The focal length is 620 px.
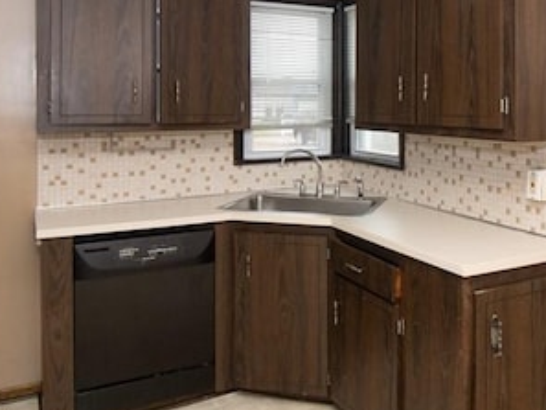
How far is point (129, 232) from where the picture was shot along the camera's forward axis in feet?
9.59

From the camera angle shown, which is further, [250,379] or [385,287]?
[250,379]

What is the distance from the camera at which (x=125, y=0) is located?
3066mm

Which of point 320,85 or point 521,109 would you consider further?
point 320,85

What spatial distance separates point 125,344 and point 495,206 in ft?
5.82

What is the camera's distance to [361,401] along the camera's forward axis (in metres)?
2.70

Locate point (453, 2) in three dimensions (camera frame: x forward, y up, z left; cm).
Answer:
(231, 78, -70)

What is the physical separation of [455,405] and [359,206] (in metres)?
1.48

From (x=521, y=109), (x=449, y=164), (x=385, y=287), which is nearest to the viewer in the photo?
(x=521, y=109)

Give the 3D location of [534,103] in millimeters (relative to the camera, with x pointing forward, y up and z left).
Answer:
(2071, 353, -912)

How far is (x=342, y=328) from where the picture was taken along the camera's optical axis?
2.84m

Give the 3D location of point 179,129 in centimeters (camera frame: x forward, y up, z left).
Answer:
(325, 39, 46)

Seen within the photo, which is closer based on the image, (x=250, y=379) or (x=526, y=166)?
(x=526, y=166)

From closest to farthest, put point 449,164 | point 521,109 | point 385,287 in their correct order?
1. point 521,109
2. point 385,287
3. point 449,164

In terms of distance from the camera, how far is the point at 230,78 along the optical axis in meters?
3.31

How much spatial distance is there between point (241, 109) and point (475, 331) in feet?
6.06

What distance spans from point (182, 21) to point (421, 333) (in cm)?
194

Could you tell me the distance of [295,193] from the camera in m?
3.71

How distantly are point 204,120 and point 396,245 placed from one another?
138 cm

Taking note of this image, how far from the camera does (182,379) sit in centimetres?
311

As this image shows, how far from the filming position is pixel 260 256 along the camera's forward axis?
3.09 m

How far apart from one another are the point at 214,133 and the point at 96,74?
2.70ft

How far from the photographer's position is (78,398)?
9.65ft
